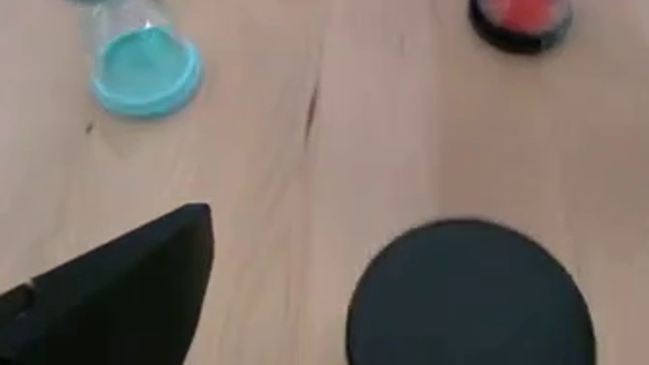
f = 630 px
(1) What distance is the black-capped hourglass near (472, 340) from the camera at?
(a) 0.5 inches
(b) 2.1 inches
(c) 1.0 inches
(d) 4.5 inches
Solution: d
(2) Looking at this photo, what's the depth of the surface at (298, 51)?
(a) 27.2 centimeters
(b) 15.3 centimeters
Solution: a
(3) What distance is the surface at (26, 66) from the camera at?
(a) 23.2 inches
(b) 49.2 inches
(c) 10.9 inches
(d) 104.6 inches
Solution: c
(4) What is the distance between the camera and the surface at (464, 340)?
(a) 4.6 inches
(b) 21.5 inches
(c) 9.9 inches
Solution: a
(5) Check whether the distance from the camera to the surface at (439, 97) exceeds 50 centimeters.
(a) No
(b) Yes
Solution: a
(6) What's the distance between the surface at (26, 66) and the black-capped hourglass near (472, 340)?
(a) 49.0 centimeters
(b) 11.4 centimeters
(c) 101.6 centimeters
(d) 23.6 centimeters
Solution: d
